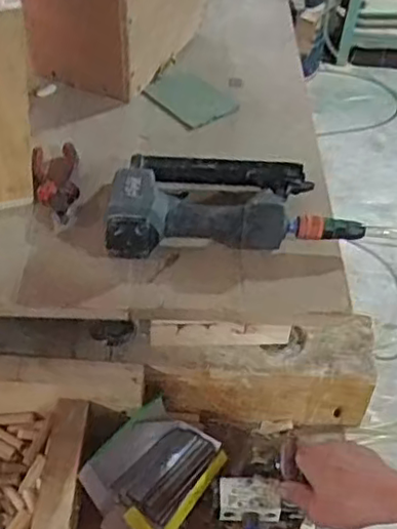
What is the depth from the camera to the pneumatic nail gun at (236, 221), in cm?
74.5
